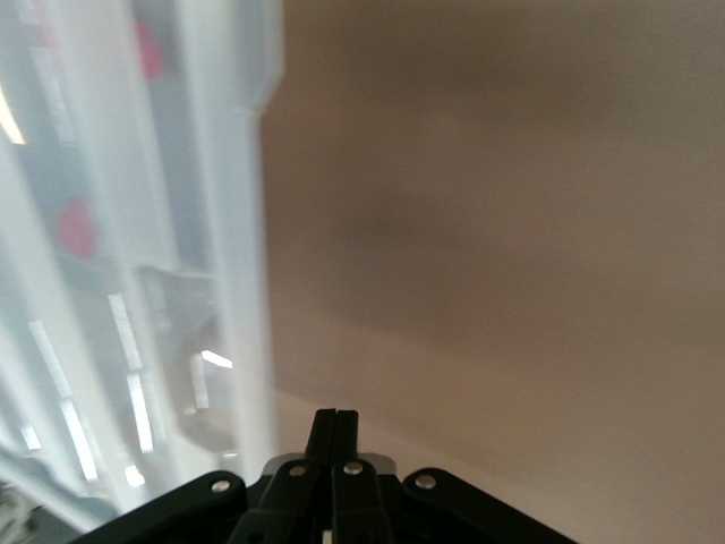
the surface at <472, 365> to the surface at <606, 133> dist:
0.18 m
the surface at <521, 295> z distance from camera:
0.28 m
viewer distance to the surface at <590, 247>:
0.25 m
